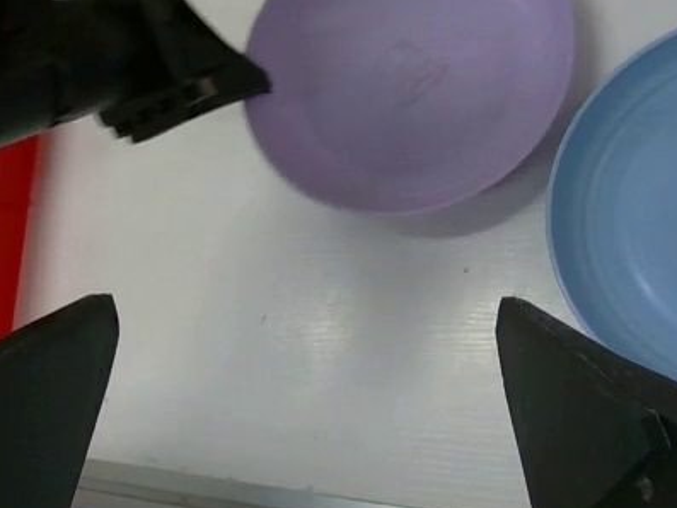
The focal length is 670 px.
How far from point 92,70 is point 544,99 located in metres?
0.24

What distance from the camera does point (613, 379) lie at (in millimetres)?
96

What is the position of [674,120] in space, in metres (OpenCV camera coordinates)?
(0.175, -0.070, 0.346)

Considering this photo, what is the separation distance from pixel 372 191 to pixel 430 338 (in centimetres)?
9.4

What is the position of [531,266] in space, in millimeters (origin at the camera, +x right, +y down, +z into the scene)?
(107, 7, 375)

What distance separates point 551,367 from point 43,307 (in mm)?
551

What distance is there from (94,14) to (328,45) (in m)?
0.17

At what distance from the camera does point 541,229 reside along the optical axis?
14.79 inches

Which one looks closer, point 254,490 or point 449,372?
point 449,372

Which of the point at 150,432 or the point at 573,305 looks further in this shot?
the point at 150,432

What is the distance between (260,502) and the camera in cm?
44.3

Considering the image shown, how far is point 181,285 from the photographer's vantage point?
503 millimetres

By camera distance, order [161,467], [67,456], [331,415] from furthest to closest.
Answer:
[161,467] > [331,415] > [67,456]

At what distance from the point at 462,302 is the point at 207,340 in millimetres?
193

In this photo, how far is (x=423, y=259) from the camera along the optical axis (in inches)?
16.08

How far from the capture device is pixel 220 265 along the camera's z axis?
0.49 metres

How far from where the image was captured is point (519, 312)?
133 mm

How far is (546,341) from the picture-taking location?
117 millimetres

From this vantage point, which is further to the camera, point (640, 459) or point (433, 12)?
point (433, 12)

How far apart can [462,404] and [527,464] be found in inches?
10.22

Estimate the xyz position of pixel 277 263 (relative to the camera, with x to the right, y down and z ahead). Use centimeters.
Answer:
(-4.2, 0.6, 46.3)

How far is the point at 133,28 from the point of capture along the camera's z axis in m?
0.32

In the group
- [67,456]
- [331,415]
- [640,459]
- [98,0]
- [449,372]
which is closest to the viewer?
[640,459]
